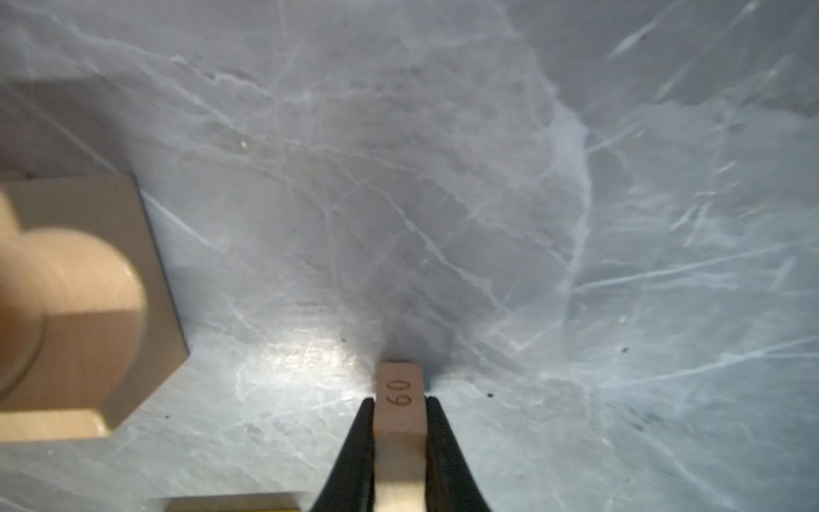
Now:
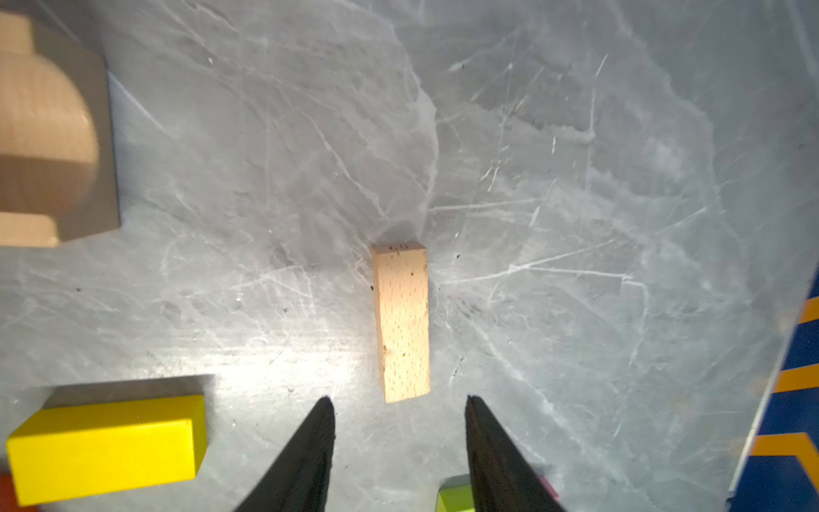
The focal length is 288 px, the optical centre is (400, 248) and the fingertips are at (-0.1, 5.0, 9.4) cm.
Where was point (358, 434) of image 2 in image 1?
out of view
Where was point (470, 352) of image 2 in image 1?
[642, 472]
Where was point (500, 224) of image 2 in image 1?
[707, 295]
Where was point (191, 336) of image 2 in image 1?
[279, 457]
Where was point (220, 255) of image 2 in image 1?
[294, 375]
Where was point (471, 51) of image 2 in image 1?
[660, 5]
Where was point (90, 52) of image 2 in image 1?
[117, 176]
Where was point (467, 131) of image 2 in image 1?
[647, 153]
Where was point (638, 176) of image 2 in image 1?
out of view
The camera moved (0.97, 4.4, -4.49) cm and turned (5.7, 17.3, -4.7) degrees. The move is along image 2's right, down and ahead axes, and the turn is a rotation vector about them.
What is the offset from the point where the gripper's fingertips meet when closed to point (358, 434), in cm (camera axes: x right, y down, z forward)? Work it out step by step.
In image 1: out of view, so can't triangulate
Depth by eye ~ 16.5 cm
Right of the camera ~ -2.4 cm
Down from the camera ~ 10.0 cm
From the fingertips = (right, down, depth) - fingertips = (-2.4, 10.0, 16.5) - (-0.1, 5.0, 9.4) = (-2.3, 5.0, 7.1) cm
Between the fingers? no
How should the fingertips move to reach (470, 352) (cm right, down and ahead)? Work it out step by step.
In image 1: (642, 472)
Lens distortion: small
Without the rotation = (642, 472) rotated by (-5.7, -17.3, 4.7) degrees = (516, 491)
Shift in y = 491 - 352 = 139 px
Pixels from centre = 491 - 248 = 243 px
Depth = (focal length * move down - pixels from centre * move ahead) / shift = (288 * 4.4 - 243 * (-4.49)) / 139 = (1267.2 - (-1091.07)) / 139 = 2358.27 / 139 = 17.0 cm
Right of the camera ~ 4.2 cm
Down from the camera ~ 5.8 cm
From the fingertips = (right, down, depth) - fingertips = (4.2, 5.8, 17.0) - (-0.1, 5.0, 9.4) = (4.3, 0.8, 7.6) cm
Between the fingers? no
